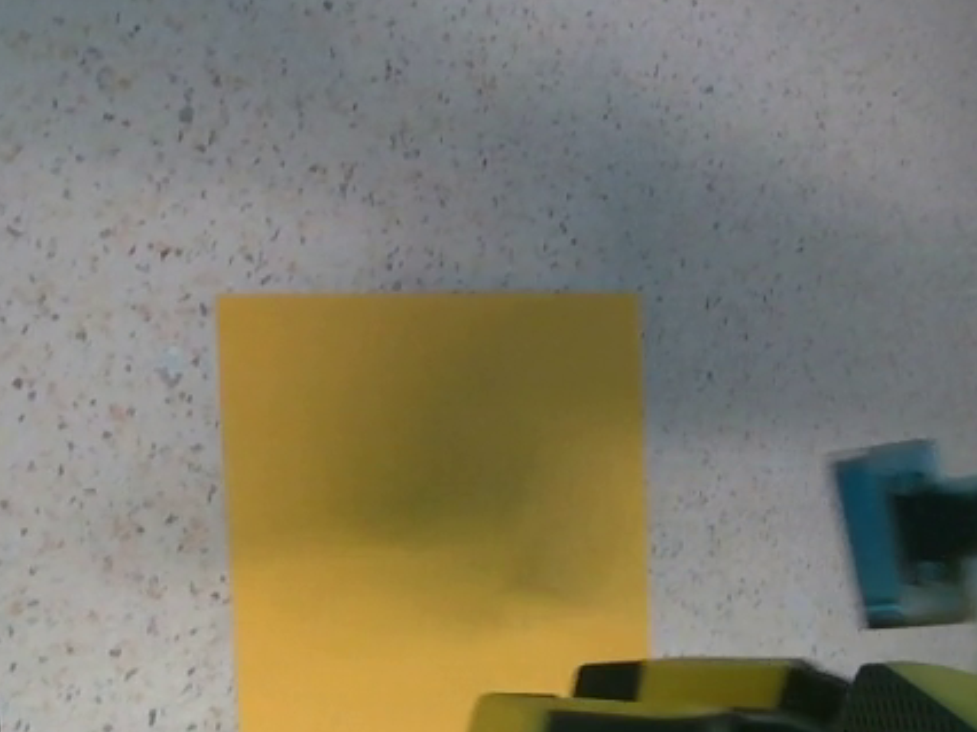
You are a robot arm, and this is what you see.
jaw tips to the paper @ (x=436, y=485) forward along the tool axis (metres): 0.19
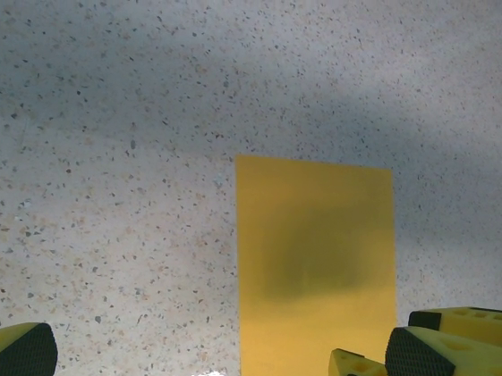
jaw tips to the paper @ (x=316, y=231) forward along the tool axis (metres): 0.19
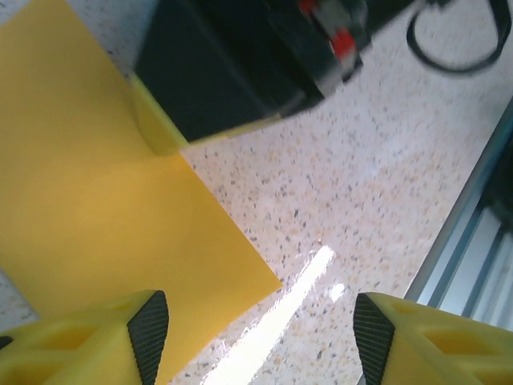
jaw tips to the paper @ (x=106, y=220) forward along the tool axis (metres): 0.07
